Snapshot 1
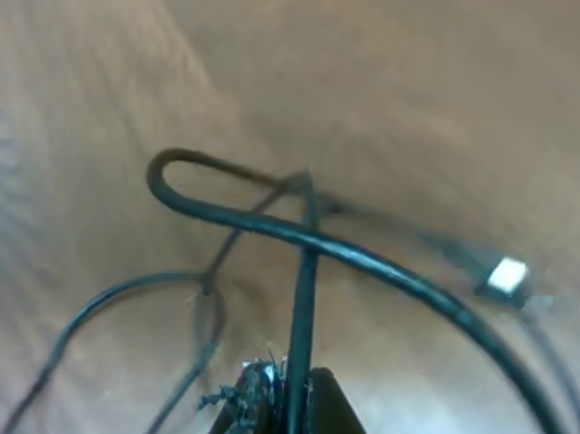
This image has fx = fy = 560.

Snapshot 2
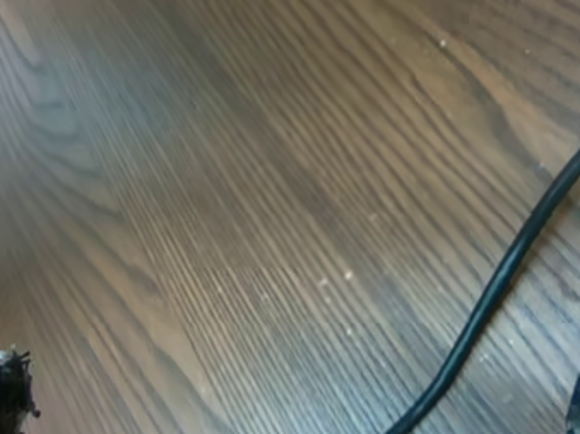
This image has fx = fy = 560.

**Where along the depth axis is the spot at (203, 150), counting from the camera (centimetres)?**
25.4 centimetres

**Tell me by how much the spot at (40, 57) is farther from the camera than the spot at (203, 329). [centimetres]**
11.0 centimetres

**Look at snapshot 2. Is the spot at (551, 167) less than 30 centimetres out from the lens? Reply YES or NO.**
YES

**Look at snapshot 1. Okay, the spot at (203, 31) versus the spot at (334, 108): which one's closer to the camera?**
the spot at (334, 108)

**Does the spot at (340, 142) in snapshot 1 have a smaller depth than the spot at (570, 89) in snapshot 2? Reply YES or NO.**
NO

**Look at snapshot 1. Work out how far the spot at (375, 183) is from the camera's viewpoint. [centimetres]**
38.1 centimetres

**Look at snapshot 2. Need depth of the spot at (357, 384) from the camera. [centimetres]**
19.6 centimetres

